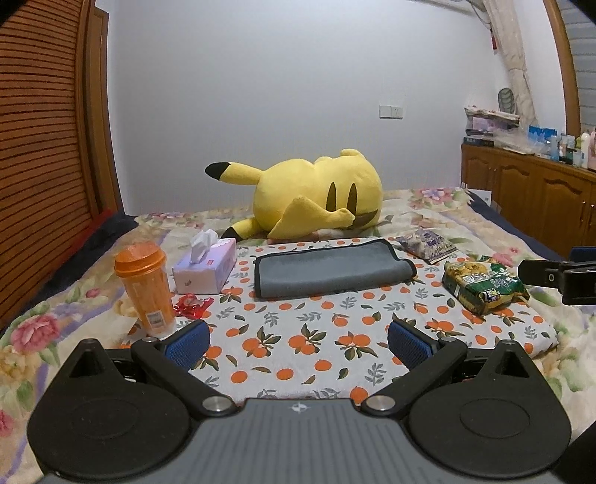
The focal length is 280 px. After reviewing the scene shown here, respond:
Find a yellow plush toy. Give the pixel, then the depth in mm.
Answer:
(317,197), 761 mm

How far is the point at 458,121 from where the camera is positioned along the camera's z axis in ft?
5.423

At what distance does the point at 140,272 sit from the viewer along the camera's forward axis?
0.333 meters

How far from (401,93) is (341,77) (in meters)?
0.433

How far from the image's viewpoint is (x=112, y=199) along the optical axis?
159.6 cm

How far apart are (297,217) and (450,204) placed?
0.701m

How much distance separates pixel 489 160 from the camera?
4.753 ft

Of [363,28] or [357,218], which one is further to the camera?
[363,28]

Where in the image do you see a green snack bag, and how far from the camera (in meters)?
(484,285), 0.392 meters

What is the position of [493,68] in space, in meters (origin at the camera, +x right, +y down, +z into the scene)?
(1.562, -1.549, 1.432)

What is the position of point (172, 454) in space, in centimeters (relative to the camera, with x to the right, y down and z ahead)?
(-2.5, 3.8, 4.0)

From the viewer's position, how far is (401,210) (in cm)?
97.0

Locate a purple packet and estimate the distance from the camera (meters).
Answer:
(427, 242), 0.596 meters

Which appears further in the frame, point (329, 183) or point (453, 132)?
point (453, 132)

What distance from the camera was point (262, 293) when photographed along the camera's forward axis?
470 mm

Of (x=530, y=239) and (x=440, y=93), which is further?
(x=440, y=93)

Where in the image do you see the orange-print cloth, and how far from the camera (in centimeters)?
[317, 335], 38.4 centimeters

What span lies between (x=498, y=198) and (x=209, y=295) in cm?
177.5

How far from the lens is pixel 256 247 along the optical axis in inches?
27.98

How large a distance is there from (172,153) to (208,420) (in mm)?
1979

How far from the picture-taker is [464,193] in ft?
3.476

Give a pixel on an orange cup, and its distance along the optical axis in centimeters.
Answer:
(147, 289), 34.8 centimeters

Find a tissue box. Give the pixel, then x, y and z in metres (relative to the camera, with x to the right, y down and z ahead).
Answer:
(205, 268), at (-0.175, 0.018, 0.484)
